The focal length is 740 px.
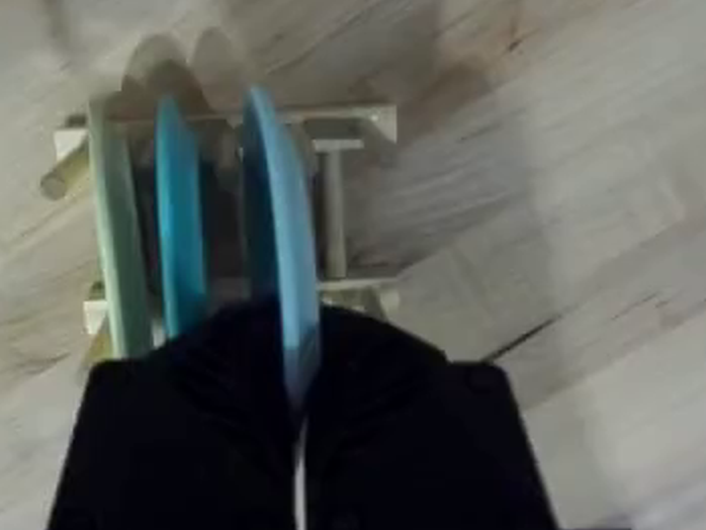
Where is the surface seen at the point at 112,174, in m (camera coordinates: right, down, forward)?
(-0.067, -0.025, 0.202)

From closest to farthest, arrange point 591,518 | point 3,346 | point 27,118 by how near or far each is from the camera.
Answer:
point 27,118 → point 3,346 → point 591,518

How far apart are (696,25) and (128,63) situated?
0.22 m

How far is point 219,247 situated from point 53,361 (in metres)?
0.09

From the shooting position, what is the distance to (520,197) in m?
0.31

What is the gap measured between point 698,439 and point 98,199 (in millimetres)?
302

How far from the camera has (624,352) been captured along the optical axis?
1.119ft

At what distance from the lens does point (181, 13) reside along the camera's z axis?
0.27 meters

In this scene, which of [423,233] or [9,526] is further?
[9,526]

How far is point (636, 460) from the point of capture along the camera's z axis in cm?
36.2

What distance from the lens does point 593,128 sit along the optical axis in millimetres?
304

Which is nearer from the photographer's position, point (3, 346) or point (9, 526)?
point (3, 346)

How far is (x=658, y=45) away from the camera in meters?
0.30

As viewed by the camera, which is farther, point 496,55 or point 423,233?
point 423,233

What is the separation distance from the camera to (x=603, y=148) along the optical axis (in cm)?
30.7

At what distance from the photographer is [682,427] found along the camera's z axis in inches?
14.14

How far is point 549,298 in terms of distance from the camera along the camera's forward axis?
0.33 metres

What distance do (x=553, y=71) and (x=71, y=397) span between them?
0.24m

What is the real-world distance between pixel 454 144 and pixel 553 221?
5.5cm

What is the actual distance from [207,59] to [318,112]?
46 mm

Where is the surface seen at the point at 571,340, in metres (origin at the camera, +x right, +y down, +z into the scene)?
(0.096, 0.034, 0.336)

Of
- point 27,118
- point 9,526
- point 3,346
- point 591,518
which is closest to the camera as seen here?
point 27,118

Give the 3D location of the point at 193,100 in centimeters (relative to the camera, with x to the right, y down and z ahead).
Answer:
(-6.1, -6.3, 27.8)
